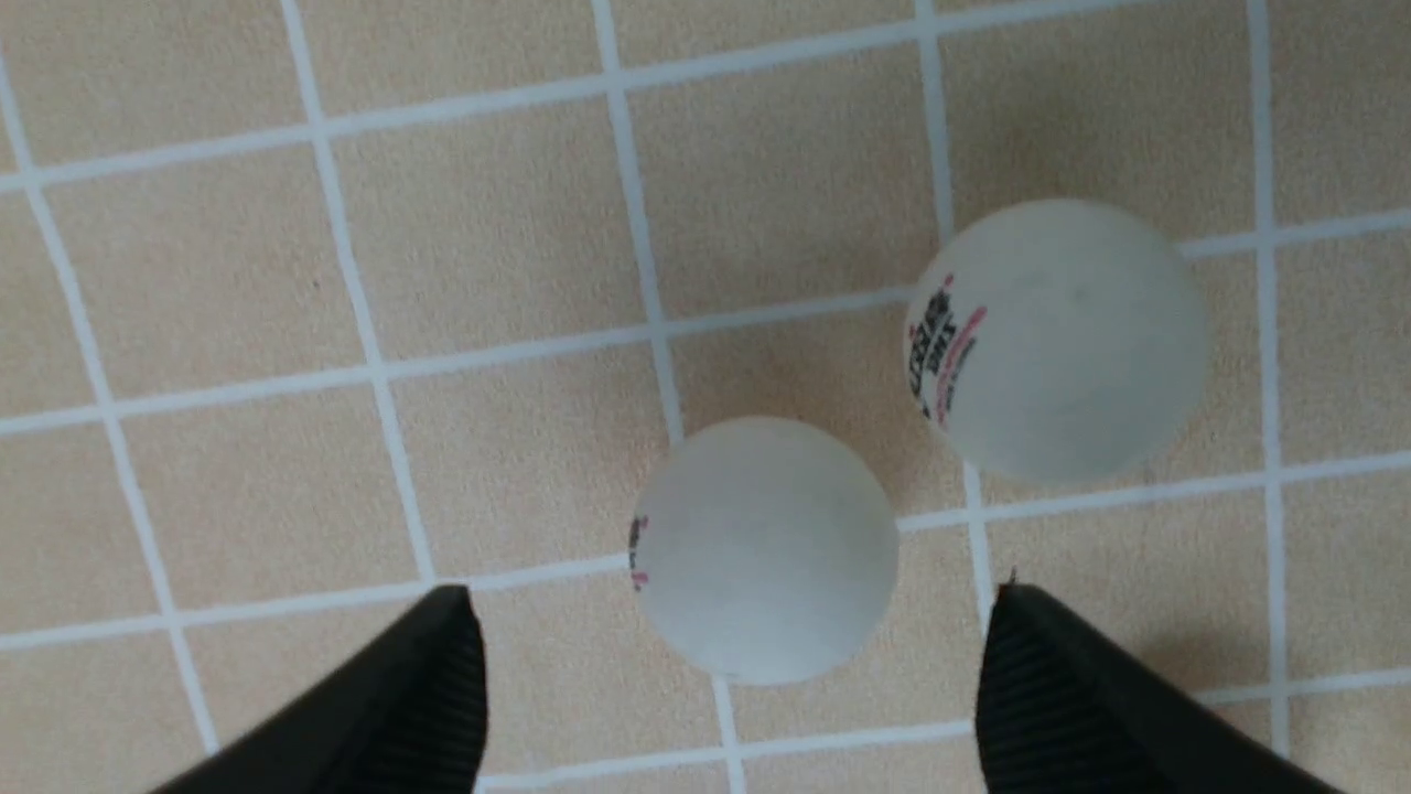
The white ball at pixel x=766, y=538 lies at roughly 5 inches from the camera.
